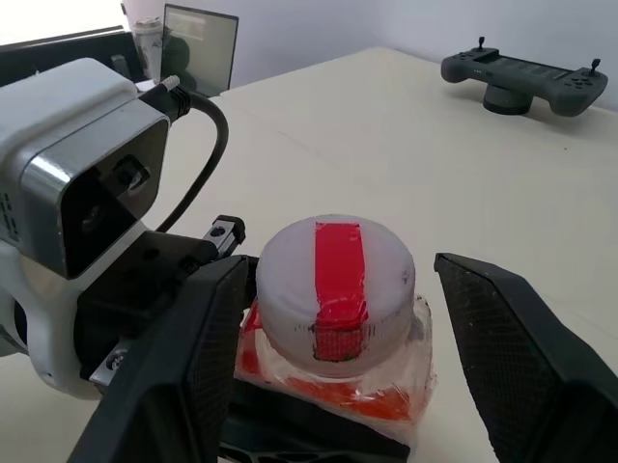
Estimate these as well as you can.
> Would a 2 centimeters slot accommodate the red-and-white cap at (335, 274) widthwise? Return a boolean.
false
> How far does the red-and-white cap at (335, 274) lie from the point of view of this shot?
3.5 inches
